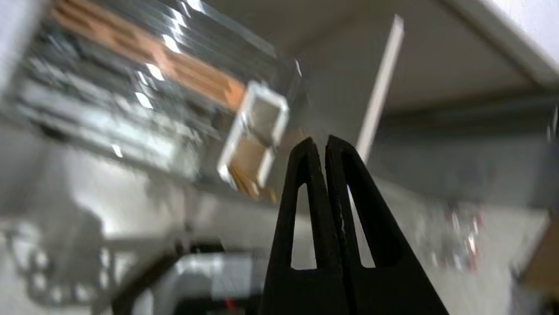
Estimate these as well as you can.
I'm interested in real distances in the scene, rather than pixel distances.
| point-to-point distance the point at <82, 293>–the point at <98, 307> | 5.8 centimetres |
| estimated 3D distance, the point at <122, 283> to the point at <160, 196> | 26.0 centimetres |
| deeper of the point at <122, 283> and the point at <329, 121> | The point at <122, 283> |
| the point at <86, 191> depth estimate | 103.5 centimetres |
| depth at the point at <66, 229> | 101.3 centimetres |
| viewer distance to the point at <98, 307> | 103.9 centimetres |
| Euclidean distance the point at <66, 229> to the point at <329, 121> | 79.9 centimetres |
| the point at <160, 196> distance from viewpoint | 112.4 centimetres |
